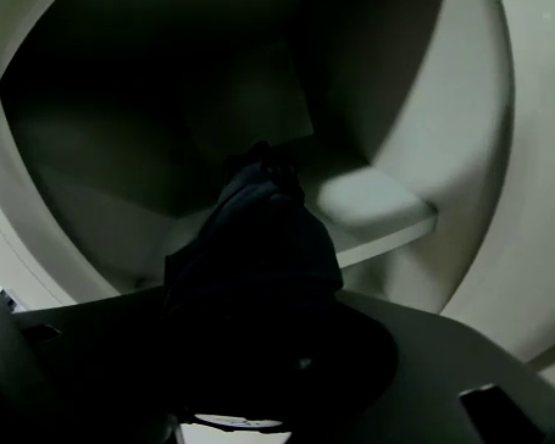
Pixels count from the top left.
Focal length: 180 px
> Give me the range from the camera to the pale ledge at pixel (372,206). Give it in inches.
Roughly 6.8 inches
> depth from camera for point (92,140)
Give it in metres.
Roughly 0.118 metres
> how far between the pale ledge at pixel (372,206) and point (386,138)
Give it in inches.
Roughly 2.9 inches
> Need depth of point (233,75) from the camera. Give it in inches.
Roughly 12.0 inches
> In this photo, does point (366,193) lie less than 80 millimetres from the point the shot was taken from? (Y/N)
N
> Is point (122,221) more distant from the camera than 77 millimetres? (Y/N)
Y
